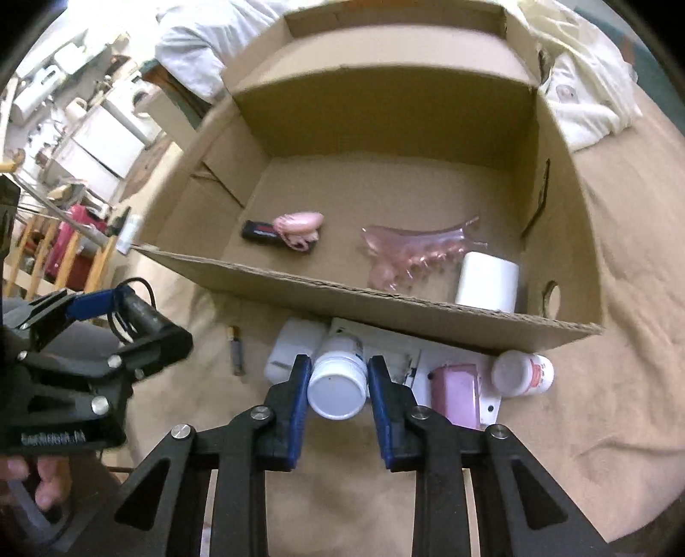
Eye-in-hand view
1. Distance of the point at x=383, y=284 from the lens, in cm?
19.3 cm
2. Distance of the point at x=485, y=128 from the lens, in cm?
16.3 cm
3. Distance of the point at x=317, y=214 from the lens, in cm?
21.2 cm
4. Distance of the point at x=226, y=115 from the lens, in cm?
19.5 cm
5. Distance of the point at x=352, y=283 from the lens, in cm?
20.3 cm
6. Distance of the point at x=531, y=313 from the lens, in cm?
14.1 cm
